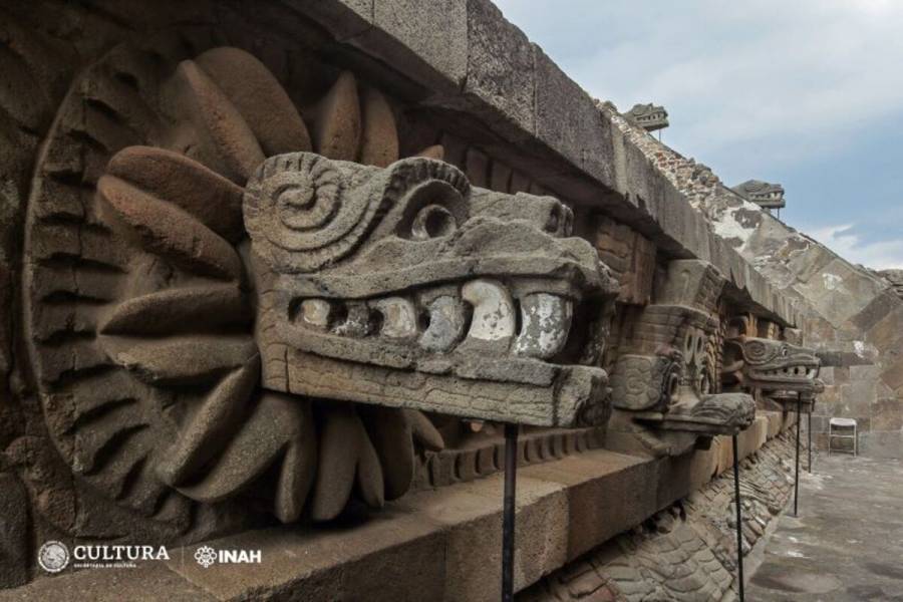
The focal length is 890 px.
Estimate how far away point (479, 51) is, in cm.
338.5
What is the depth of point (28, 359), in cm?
226.0
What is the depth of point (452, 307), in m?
2.288
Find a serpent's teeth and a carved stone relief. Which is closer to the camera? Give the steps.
Serpent's teeth: at (490, 314), depth ≈ 223.8 cm
Carved stone relief: at (284, 296), depth ≈ 252.9 cm
Comparison: 223.8 < 252.9
Closer to the camera: serpent's teeth
